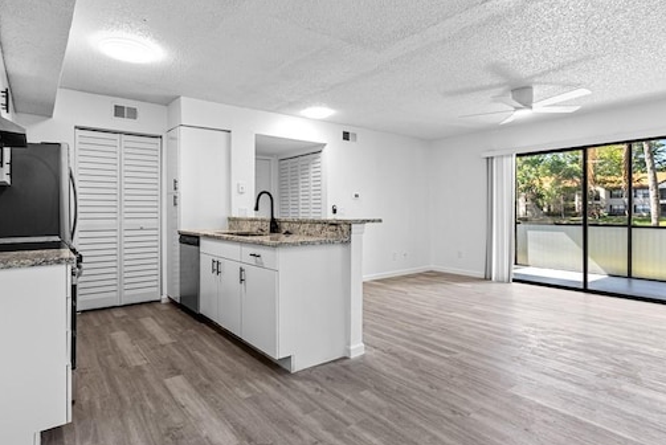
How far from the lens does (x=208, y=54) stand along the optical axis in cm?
304

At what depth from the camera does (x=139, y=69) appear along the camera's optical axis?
129 inches

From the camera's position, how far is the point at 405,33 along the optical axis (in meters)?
2.77

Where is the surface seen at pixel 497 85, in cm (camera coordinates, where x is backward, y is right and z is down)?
(-396, 166, -140)

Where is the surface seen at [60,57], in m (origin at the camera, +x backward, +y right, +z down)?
(-2.34, -1.79, -1.08)

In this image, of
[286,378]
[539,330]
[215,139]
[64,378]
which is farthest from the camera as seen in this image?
[215,139]

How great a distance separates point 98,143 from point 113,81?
0.78m

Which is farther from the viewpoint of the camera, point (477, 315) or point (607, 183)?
point (607, 183)

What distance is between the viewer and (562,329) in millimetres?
3657

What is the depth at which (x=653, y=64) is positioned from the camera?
3442mm

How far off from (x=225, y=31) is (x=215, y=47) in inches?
11.6

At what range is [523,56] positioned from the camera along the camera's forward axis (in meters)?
3.22

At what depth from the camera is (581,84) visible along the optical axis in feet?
13.0

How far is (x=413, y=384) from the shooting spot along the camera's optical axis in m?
2.41

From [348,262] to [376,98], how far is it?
238 cm

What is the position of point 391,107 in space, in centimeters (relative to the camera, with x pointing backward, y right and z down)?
(-482, 72, -145)

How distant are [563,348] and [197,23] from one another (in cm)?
365

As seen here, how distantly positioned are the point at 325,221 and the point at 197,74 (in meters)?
1.93

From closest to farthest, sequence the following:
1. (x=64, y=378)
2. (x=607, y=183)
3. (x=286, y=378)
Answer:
(x=64, y=378) < (x=286, y=378) < (x=607, y=183)

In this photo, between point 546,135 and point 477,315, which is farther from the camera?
point 546,135

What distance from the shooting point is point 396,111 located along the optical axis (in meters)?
5.02

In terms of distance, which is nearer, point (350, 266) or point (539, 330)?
point (350, 266)

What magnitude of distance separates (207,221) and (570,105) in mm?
4518
